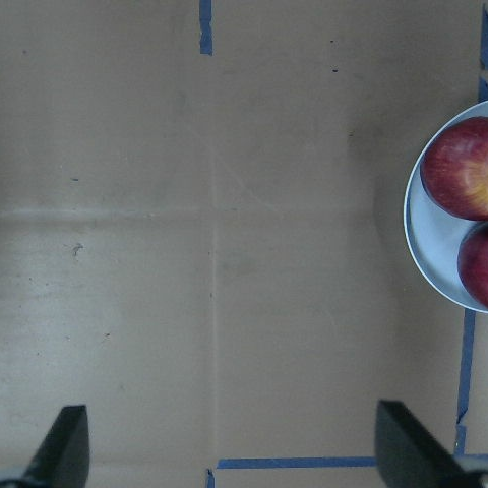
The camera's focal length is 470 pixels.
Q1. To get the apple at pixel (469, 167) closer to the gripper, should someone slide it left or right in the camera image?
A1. Left

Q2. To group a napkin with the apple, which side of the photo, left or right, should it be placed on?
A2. Right

